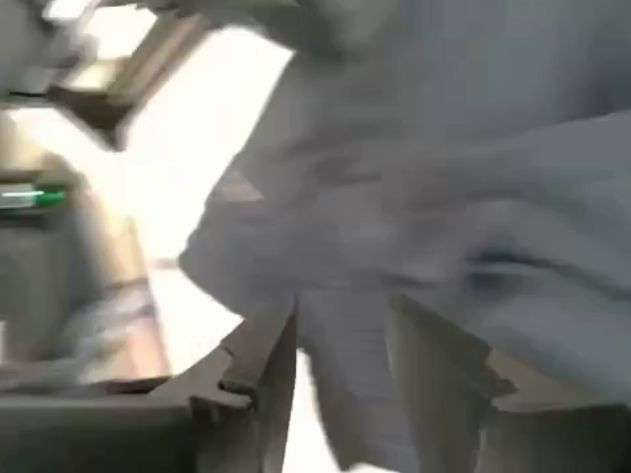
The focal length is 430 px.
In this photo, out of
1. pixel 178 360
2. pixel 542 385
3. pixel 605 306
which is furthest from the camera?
pixel 178 360

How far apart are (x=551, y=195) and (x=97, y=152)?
465 millimetres

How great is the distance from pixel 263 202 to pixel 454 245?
0.116 metres

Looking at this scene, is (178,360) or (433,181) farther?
(178,360)

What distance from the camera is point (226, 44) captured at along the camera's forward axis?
1.329ft

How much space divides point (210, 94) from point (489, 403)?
16.01 inches

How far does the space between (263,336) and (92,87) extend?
0.504 meters

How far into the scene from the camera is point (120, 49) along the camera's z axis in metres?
0.457

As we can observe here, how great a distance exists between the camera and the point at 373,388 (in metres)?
0.214

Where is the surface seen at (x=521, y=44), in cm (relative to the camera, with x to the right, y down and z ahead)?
(9.7, -9.0, 20.6)

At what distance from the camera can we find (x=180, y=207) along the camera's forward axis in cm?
42.7

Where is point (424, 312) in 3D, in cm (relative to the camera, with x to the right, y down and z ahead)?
(2.3, 1.6, 9.1)

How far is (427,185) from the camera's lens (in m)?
0.217

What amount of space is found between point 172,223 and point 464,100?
0.315m

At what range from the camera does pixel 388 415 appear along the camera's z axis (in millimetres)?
205

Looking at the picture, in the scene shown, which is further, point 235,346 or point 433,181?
point 433,181

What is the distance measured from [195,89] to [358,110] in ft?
0.812

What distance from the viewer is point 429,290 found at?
203 mm

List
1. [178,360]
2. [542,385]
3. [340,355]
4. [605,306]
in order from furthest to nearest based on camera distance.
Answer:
[178,360] > [340,355] > [605,306] > [542,385]

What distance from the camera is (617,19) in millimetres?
189

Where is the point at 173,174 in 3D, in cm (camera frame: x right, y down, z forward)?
(-14.7, -6.4, 43.8)

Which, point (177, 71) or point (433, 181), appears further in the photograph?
point (177, 71)

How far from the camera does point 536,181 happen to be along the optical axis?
0.609 feet
